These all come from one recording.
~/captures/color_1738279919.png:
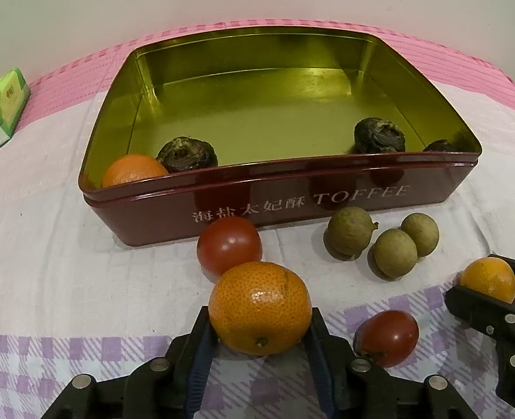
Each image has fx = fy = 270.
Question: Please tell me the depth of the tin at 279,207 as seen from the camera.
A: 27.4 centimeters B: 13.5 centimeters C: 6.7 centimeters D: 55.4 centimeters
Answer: B

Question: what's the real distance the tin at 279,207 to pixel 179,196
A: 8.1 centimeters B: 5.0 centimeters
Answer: B

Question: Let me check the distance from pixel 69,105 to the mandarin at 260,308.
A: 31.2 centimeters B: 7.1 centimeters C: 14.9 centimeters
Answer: A

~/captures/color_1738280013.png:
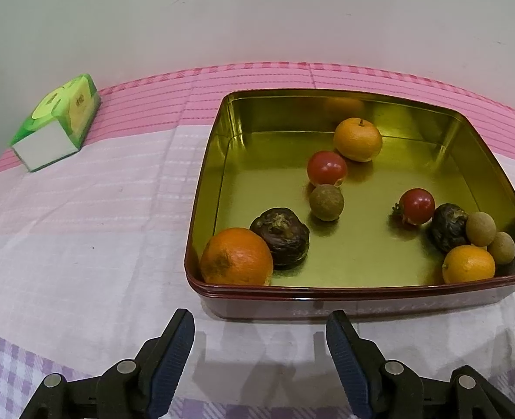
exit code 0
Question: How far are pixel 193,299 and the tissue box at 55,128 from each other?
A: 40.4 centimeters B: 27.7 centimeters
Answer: B

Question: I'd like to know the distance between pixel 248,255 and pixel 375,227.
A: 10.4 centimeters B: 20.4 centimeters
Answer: A

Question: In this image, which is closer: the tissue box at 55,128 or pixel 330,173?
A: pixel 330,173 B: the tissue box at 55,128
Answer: A

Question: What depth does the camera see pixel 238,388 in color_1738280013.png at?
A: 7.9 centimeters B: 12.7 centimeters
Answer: B

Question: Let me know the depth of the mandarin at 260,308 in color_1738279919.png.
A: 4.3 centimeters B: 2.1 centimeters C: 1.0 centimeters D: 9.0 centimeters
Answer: D

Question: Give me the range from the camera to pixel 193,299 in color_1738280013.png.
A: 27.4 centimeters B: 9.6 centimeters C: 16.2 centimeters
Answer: C

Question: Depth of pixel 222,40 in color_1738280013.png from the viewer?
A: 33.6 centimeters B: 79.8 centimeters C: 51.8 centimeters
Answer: A

